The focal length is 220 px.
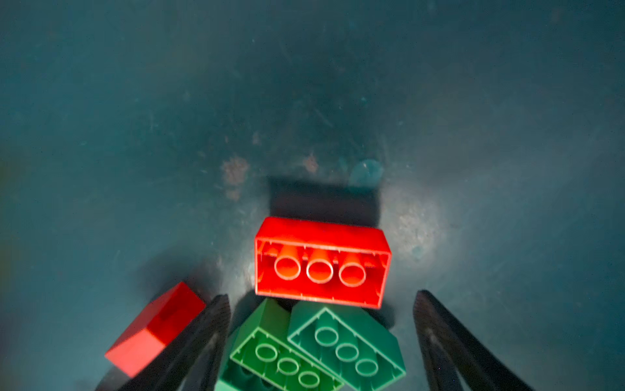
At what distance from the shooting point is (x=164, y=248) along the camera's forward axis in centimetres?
13.3

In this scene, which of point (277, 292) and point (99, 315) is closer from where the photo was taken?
point (277, 292)

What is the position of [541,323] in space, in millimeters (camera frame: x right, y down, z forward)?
(141, 82, 136)

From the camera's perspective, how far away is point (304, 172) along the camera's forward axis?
0.370ft

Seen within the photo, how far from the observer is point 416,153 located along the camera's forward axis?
0.350 ft

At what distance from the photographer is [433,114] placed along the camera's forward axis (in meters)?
0.101

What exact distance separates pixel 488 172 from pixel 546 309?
97 mm

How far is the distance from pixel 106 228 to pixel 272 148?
0.371 feet

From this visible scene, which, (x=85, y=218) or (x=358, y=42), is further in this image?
(x=85, y=218)

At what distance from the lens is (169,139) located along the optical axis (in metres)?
0.111

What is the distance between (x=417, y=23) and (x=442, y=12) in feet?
0.033

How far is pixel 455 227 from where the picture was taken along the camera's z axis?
0.118 metres

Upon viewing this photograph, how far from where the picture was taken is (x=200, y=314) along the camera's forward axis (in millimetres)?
78

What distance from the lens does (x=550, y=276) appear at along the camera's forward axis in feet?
0.409

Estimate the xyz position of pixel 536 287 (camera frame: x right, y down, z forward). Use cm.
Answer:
(13.0, 5.7, 12.7)

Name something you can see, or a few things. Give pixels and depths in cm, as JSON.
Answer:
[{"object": "upturned red brick", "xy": [321, 262], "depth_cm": 11.0}]

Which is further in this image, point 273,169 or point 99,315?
point 99,315

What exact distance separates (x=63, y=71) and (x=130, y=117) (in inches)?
1.33
